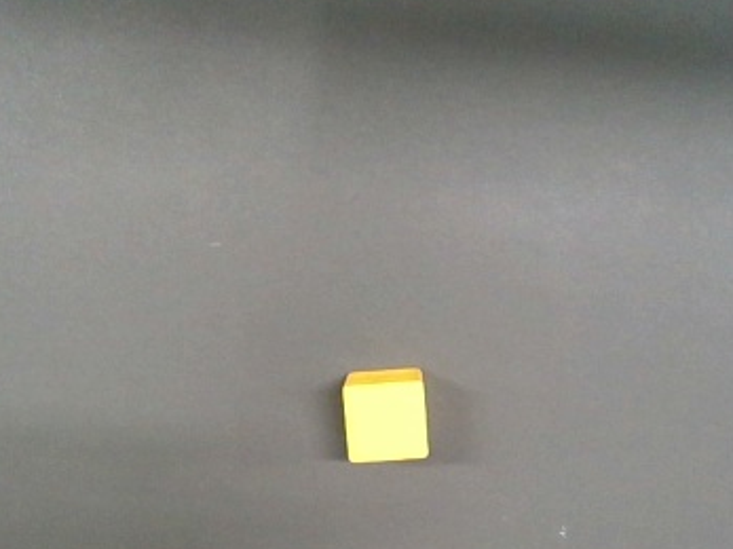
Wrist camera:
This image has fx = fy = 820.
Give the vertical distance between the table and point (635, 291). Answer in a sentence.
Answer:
Point (635, 291) is 0.0 centimeters above the table.
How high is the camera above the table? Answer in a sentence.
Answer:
The camera is 54.7 centimeters above the table.
